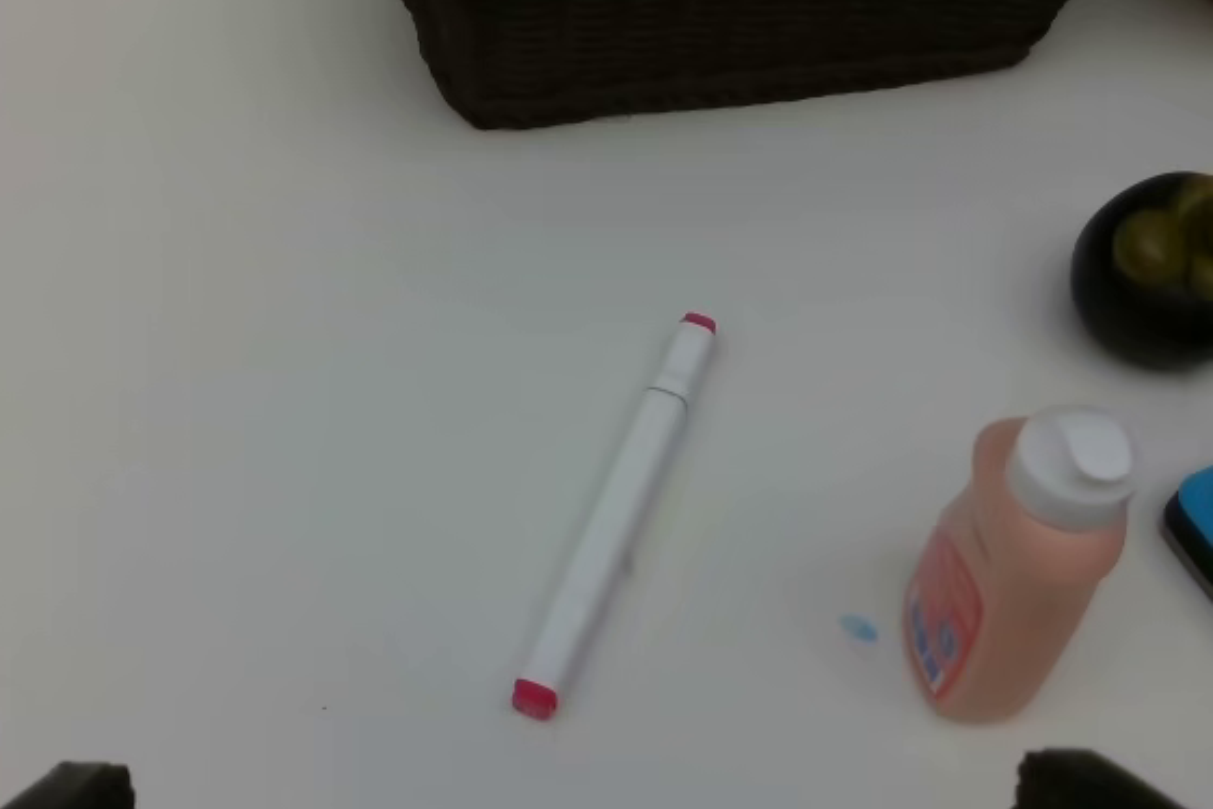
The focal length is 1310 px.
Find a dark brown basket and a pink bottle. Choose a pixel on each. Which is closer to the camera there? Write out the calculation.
Dark brown basket: pixel (532, 40), depth ~ 45.2 cm
Pink bottle: pixel (1023, 548), depth ~ 31.0 cm
Comparison: 31.0 < 45.2
Closer: pink bottle
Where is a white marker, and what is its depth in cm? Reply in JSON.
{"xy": [634, 479], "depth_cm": 40.2}
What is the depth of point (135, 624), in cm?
38.4
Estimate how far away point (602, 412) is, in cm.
42.7
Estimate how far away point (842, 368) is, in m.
0.437
